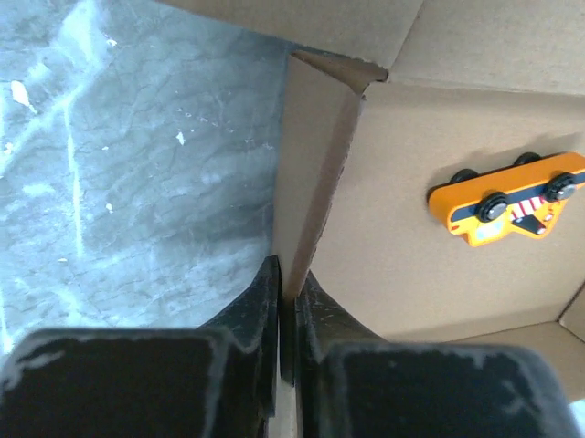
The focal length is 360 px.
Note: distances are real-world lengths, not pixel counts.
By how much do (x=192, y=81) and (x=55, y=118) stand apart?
0.04 meters

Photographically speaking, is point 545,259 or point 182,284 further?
point 545,259

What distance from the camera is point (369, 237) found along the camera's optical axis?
180 mm

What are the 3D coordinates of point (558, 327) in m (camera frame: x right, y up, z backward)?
(0.220, -0.087, -0.290)

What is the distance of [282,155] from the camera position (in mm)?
139

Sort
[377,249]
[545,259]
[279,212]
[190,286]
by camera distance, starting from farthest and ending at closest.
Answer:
[545,259]
[377,249]
[190,286]
[279,212]

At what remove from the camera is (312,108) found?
0.346 feet

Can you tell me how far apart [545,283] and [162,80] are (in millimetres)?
282

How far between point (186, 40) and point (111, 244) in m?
0.08

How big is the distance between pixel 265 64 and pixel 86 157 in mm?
70

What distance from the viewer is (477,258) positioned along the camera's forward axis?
0.22 meters

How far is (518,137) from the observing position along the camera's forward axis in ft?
0.56

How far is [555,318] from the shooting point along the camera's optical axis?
11.57 inches

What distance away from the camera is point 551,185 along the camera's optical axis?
16.9 cm

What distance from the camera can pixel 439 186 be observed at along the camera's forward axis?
175 millimetres

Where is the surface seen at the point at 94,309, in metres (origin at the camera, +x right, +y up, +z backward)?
(-0.086, -0.039, -0.155)

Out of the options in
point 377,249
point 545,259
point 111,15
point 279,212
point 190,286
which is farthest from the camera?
point 545,259

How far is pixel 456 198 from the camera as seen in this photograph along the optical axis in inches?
6.44

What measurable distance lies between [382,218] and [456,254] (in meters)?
0.07

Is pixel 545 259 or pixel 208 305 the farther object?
pixel 545 259

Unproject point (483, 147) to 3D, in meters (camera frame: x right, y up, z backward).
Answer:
(0.091, 0.035, -0.169)

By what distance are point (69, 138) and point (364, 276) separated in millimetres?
148

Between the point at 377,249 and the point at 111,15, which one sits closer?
the point at 111,15
